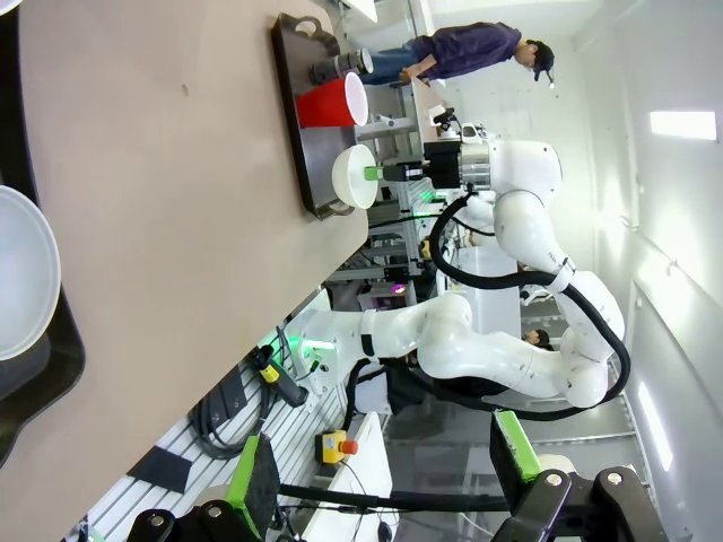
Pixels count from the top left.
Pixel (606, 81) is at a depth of eleven feet.
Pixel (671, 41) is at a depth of seven feet.
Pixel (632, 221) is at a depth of eleven feet.
